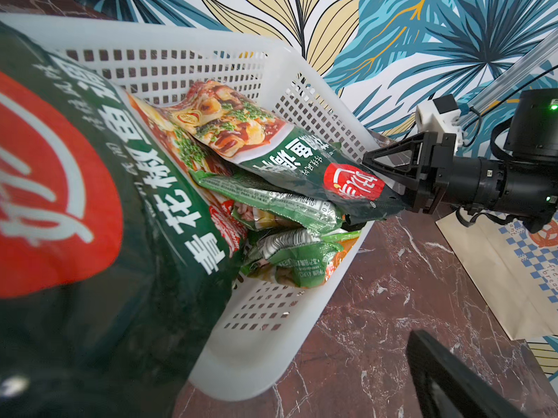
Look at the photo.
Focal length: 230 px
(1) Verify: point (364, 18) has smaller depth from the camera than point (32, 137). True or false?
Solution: false
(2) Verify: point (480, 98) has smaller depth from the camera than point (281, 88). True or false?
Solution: false
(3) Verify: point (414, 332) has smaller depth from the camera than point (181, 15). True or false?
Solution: true
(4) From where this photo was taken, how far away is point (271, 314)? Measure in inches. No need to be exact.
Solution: 7
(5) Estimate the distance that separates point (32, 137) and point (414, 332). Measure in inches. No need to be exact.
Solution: 6
